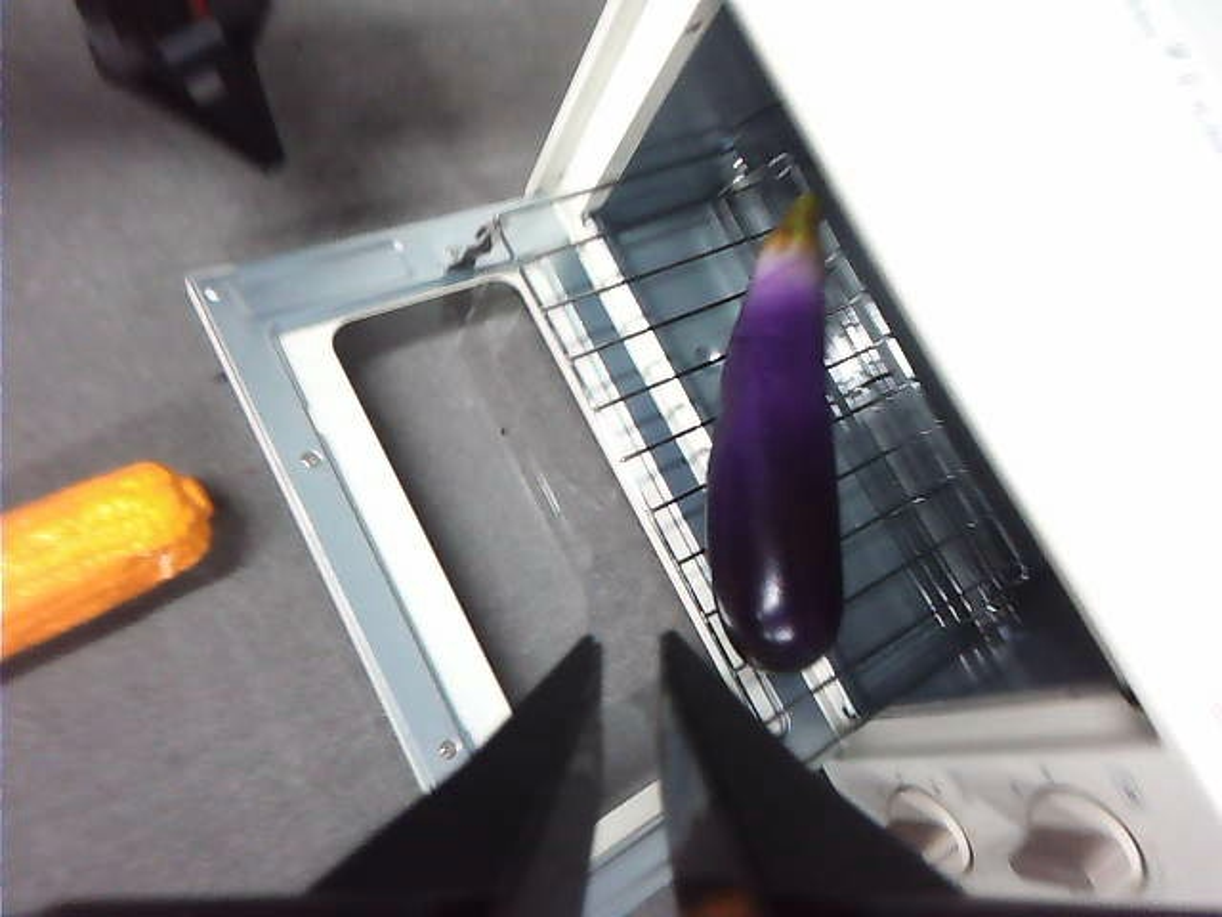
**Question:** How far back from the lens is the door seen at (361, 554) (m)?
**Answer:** 0.334 m

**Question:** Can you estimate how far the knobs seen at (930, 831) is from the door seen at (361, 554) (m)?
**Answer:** 0.241 m

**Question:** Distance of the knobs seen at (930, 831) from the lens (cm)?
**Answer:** 32.6 cm

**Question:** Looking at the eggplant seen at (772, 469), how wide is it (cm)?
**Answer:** 4.5 cm

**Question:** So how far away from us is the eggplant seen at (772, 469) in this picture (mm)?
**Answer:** 313 mm

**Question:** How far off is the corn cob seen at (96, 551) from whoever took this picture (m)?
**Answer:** 0.295 m

